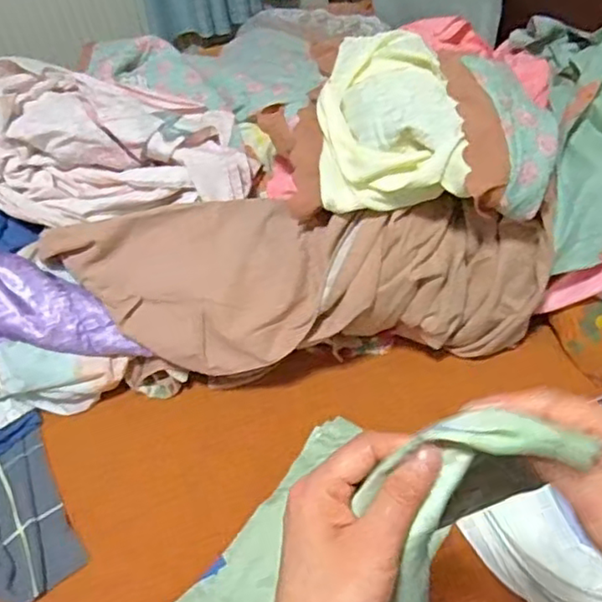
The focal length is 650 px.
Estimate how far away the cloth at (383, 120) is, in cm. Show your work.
Endpoints: (390, 30), (390, 211)
True size ≈ 24.6 cm
Size in pixels = 211 - 30 = 181 px
Depth = focal length * true size / size in pixels = 650 * 24.6 / 181 = 88.3 cm
